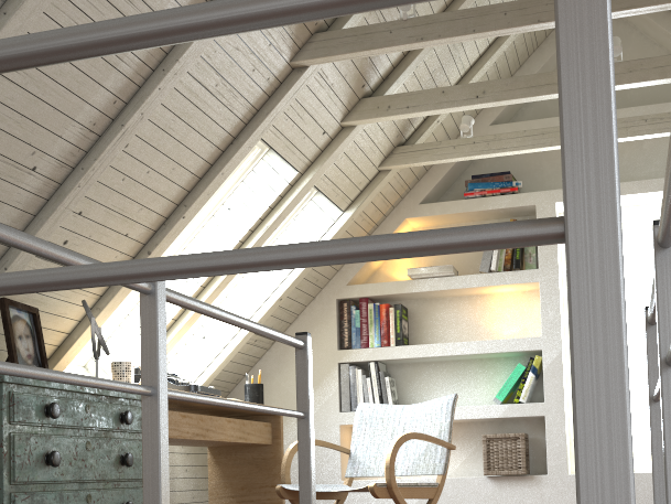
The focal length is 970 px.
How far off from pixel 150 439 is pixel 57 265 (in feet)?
5.84

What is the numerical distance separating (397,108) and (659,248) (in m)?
2.62

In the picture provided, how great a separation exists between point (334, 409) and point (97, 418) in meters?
2.18

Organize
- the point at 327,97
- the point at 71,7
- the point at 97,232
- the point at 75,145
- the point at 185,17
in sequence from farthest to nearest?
the point at 327,97 > the point at 97,232 > the point at 75,145 > the point at 71,7 > the point at 185,17

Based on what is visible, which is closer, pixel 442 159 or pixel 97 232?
pixel 97 232

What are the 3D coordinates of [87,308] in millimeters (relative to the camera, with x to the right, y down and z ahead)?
(-799, 182, 3145)

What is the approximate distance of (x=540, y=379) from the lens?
485 centimetres

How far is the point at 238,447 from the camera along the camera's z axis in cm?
452

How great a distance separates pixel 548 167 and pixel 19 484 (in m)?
3.38

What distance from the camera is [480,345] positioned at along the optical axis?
477cm

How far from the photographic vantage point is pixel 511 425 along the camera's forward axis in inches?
191

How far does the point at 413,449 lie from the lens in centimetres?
381

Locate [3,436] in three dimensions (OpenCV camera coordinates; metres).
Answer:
(-0.85, 0.47, 2.46)

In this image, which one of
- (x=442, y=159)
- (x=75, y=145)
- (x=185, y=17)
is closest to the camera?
(x=185, y=17)

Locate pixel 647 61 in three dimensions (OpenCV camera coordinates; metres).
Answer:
(1.14, -0.68, 3.68)

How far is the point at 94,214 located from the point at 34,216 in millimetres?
248

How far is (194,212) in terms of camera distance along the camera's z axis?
353 cm

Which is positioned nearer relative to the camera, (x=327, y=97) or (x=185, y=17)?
(x=185, y=17)

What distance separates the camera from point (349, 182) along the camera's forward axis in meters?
4.43

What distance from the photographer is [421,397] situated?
501cm

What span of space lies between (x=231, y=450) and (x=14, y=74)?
7.99 ft

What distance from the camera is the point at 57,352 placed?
352 cm

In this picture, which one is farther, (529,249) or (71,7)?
(529,249)
